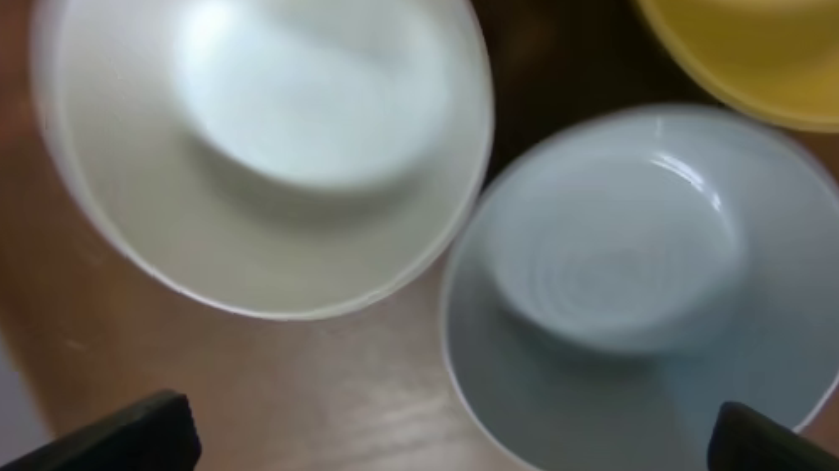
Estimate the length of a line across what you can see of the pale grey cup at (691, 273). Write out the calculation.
Real span ~ 12.1 cm
Edges: (464, 403), (838, 190)
Span in pixels = sqrt((838 - 464)**2 + (403 - 190)**2) = 430 px
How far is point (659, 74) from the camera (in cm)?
18.3
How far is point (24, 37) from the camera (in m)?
0.187
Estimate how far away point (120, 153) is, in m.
0.166
